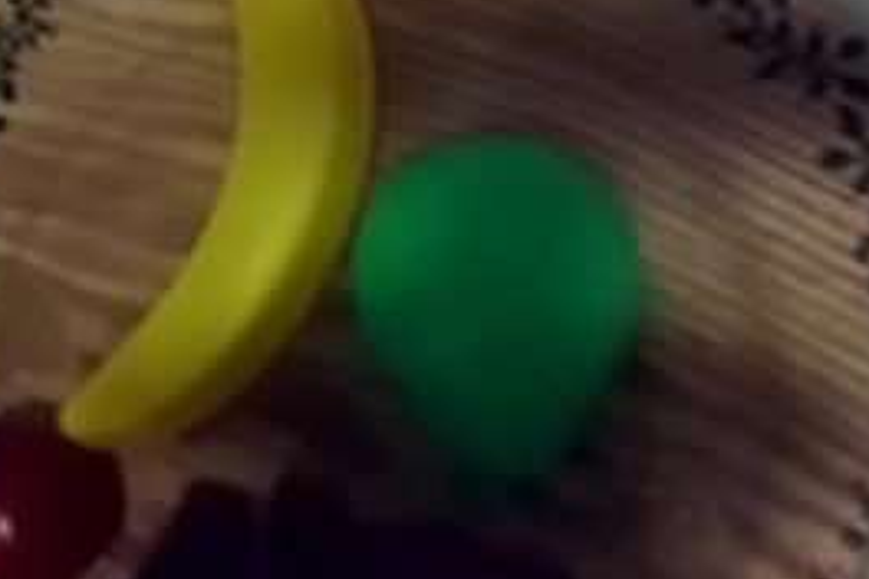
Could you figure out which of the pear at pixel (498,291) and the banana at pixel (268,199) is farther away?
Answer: The banana
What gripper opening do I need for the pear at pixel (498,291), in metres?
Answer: 0.065 metres
